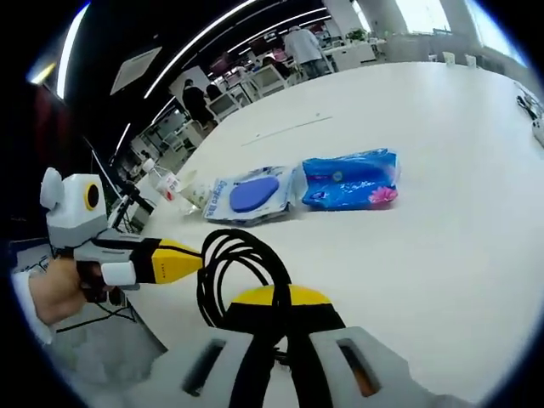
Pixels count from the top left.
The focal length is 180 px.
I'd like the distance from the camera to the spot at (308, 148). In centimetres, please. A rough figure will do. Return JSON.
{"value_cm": 35}
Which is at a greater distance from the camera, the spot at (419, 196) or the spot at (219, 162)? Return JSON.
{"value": "spot at (219, 162)"}
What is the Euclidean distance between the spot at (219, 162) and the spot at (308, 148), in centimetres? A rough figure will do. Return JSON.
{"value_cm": 32}
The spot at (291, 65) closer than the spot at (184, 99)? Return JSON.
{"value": true}
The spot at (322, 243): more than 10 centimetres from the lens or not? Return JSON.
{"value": true}
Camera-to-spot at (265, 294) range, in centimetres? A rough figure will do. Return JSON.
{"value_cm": 9}
